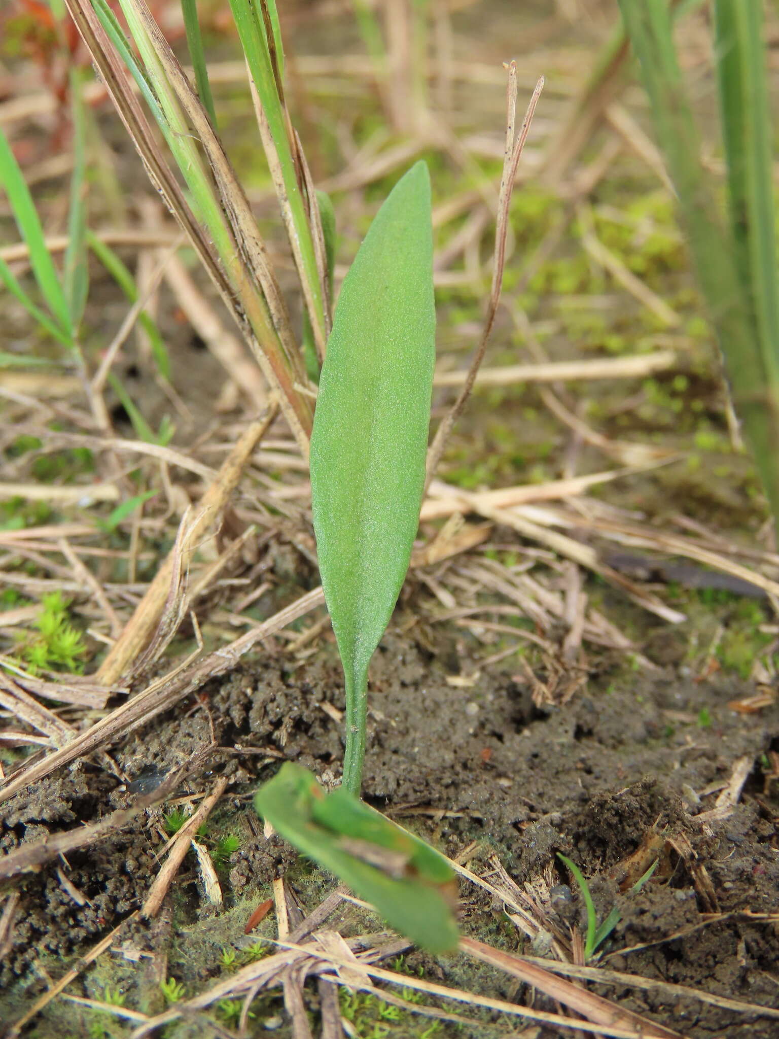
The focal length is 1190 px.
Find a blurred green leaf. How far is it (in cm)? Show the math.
Location: (362, 851)
Edges: (269, 781), (456, 928)
Apparent size = √((456 - 269)² + (928 - 781)²) = 238 px
Actual size ≈ 2.2 cm
Distance = focal length × actual size / apparent size = 1190 × 2.2 / 238 = 11.0 cm
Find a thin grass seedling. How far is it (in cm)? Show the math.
Location: (592, 922)
Edges: (575, 863), (588, 962)
Apparent size = √((588 - 575)² + (962 - 863)²) = 100 px
Actual size ≈ 1.1 cm
Distance = focal length × actual size / apparent size = 1190 × 1.1 / 100 = 13.1 cm
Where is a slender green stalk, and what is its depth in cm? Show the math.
Location: (77, 212)
Edges: (75, 328), (77, 71)
Apparent size = √((77 - 75)² + (328 - 71)²) = 257 px
Actual size ≈ 3.8 cm
Distance = focal length × actual size / apparent size = 1190 × 3.8 / 257 = 17.6 cm
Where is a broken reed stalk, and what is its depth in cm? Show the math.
Location: (496, 261)
Edges: (425, 488), (515, 61)
Apparent size = √((515 - 425)² + (488 - 61)²) = 436 px
Actual size ≈ 4.9 cm
Distance = focal length × actual size / apparent size = 1190 × 4.9 / 436 = 13.4 cm
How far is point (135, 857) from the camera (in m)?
0.13
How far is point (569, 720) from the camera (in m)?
0.15
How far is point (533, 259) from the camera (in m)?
0.23
